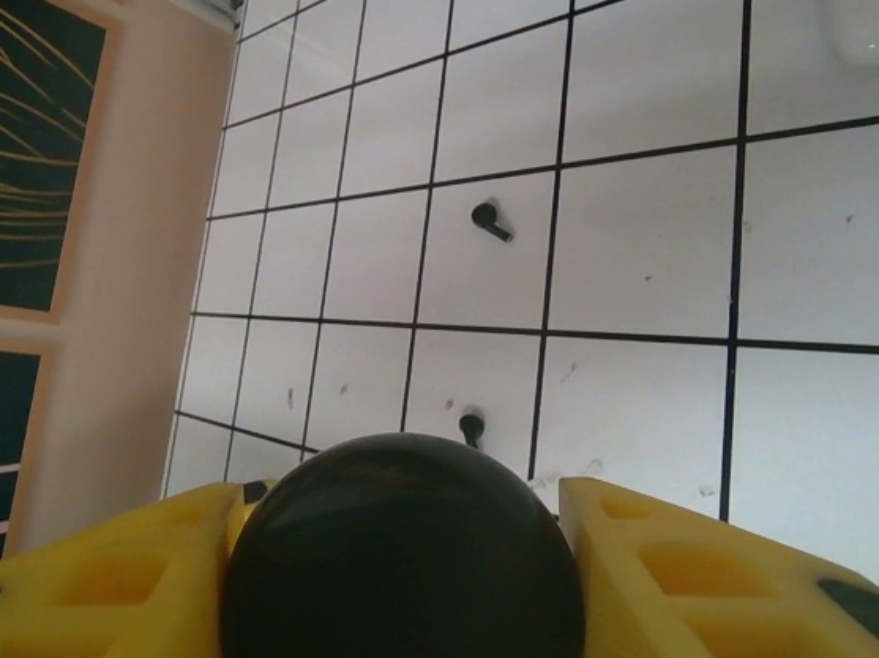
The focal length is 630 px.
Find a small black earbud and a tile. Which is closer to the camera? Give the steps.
Small black earbud: pixel (485, 215), depth ≈ 39.6 cm
Tile: pixel (643, 264), depth ≈ 32.8 cm
Depths: 32.8 < 39.6
Closer to the camera: tile
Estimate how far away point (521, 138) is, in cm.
39.7
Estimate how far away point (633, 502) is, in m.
0.08
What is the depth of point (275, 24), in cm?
63.3
